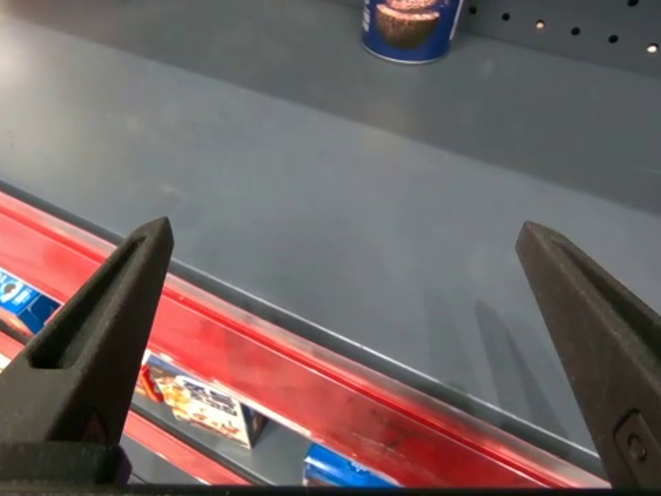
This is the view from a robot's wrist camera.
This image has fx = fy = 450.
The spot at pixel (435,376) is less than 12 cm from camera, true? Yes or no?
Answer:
No.
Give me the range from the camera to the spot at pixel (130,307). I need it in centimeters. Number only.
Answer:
9.3
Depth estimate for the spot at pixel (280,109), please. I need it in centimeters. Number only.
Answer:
25.5
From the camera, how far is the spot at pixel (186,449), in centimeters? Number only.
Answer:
50.8
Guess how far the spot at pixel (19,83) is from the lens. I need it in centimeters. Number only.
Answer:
26.7
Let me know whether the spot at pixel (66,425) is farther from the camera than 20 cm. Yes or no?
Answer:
No.
